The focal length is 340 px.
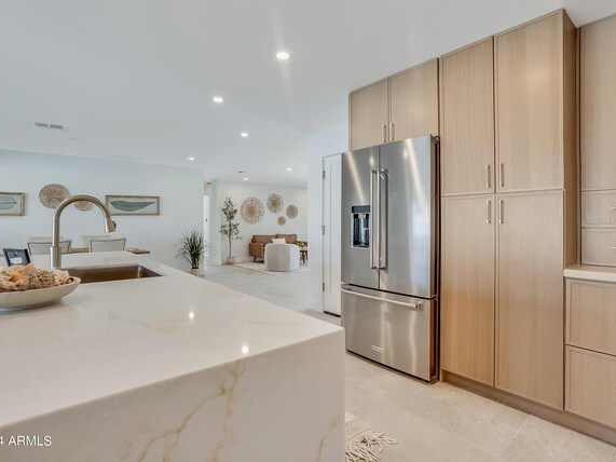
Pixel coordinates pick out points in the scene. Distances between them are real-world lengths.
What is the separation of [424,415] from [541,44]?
2.30 metres

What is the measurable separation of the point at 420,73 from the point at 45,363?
2742 mm

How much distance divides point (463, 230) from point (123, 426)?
88.0 inches

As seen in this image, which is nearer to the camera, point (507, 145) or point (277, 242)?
point (507, 145)

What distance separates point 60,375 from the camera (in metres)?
0.61

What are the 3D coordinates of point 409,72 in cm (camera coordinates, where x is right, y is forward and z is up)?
(79, 264, 123)

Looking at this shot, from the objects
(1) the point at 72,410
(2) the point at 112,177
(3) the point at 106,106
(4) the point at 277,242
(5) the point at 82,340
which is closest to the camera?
(1) the point at 72,410

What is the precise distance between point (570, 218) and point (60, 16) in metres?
3.28

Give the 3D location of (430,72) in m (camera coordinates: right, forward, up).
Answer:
(0.91, 2.51, 1.17)

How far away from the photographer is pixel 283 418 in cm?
74

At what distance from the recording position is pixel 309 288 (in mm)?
4654

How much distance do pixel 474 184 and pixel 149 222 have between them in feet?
22.0

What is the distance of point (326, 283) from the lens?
4.39m

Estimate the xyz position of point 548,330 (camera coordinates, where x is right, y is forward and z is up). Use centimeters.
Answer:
(138, 193, -57)

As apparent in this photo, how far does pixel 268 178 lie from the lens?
380 inches

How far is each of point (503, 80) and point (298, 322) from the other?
6.92ft

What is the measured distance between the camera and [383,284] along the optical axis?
8.74 ft

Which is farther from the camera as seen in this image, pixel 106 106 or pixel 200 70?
pixel 106 106

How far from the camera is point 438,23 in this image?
208 cm

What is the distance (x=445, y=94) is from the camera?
2.42 m

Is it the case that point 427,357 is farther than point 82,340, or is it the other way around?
point 427,357

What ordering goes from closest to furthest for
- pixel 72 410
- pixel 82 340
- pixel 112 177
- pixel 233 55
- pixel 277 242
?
pixel 72 410 < pixel 82 340 < pixel 233 55 < pixel 112 177 < pixel 277 242

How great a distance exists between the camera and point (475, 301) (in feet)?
7.39
